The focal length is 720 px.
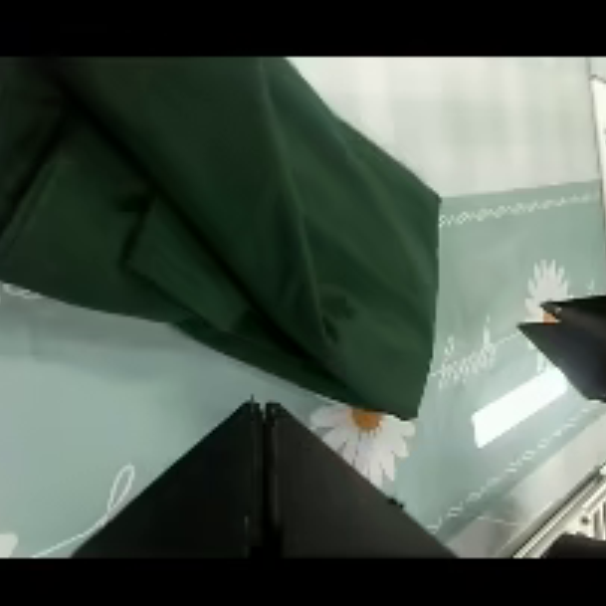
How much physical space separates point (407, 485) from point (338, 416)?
0.09 meters

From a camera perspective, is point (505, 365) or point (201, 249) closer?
point (201, 249)

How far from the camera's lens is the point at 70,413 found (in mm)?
316

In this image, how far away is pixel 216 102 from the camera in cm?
34.6

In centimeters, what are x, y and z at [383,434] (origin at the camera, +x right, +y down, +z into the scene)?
(5.5, 8.9, 48.7)

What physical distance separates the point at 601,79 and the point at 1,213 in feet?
2.43

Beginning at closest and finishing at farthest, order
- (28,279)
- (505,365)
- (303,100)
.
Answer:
(28,279) < (303,100) < (505,365)

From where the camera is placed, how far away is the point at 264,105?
0.37 meters

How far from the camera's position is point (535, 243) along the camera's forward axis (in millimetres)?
680

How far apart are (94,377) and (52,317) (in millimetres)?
34

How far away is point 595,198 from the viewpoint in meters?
0.80

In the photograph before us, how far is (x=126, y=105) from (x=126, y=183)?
36mm

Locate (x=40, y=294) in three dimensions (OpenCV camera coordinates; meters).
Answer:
(-0.115, -0.004, 0.311)

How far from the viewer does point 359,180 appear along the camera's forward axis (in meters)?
0.45

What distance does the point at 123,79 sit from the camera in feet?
1.03

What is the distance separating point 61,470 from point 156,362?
0.07 m

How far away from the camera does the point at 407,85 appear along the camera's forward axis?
537 millimetres

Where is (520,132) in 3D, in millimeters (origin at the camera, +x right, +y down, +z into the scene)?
(201, -157, 673)

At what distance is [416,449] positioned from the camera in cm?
51.4

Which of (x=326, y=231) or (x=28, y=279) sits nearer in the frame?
(x=28, y=279)

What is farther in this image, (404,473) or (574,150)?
(574,150)

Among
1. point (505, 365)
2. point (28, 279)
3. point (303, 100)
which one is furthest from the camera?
point (505, 365)

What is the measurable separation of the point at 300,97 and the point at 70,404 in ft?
0.72
